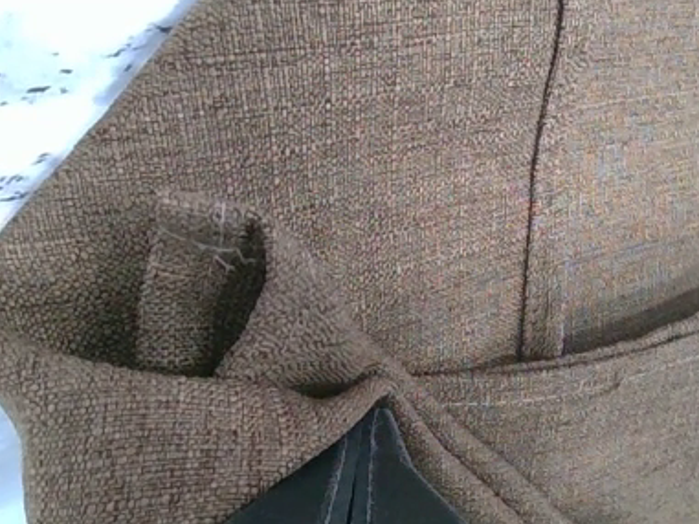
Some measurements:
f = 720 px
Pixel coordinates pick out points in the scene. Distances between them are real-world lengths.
**Please compute the straight-line distance between the point at x=343, y=94 and the point at x=131, y=363.**
Roughly 6.0 centimeters

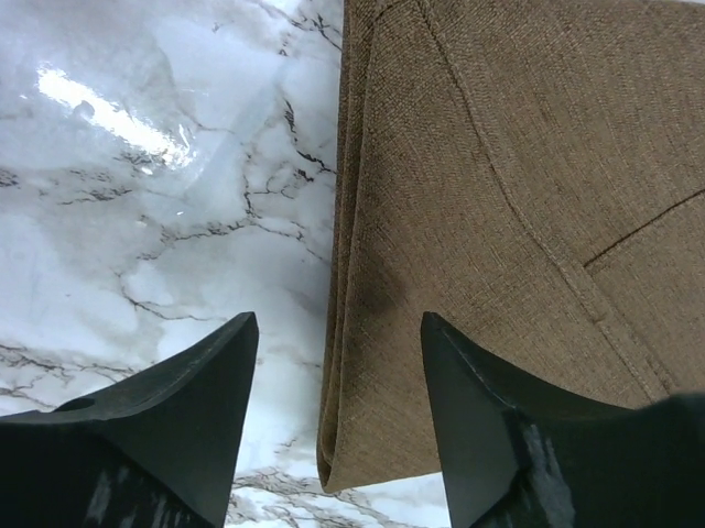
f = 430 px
**Please compute the straight-line distance between the point at x=302, y=427 and the point at x=615, y=35.**
Roughly 20.5 centimeters

